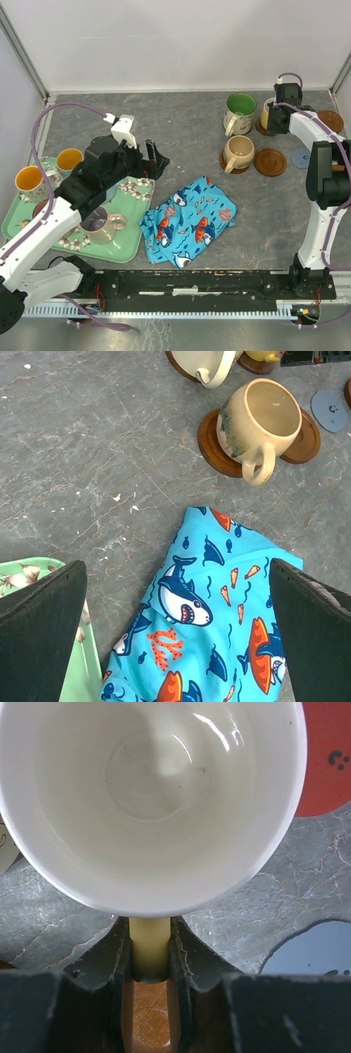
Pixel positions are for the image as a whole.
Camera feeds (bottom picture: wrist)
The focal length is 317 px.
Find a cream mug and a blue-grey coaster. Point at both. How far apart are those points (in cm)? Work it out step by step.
Cream mug: pixel (146, 797), depth ≈ 11.6 cm
Blue-grey coaster: pixel (325, 954), depth ≈ 20.9 cm
Difference across the image ≈ 14.2 cm
Depth difference = 20.9 - 11.6 = 9.3 cm
Total distance = √(difference across the image² + depth difference²) = √(14.2² + 9.3²) = 17.0 cm
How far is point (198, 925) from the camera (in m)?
0.205
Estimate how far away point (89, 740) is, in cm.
10.4
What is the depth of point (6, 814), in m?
0.080
